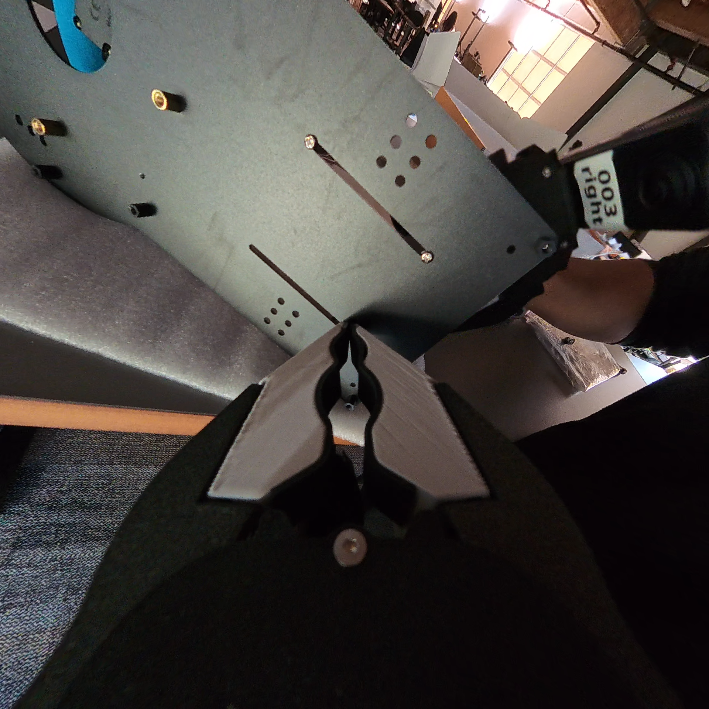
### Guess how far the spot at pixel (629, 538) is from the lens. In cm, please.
15.8 cm.

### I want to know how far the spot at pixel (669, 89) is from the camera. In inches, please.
196.5 in.

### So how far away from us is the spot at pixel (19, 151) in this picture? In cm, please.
15.5 cm.

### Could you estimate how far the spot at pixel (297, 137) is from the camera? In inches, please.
4.6 in.

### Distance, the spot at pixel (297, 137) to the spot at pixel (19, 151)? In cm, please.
15.8 cm.

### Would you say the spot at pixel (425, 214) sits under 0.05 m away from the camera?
No.

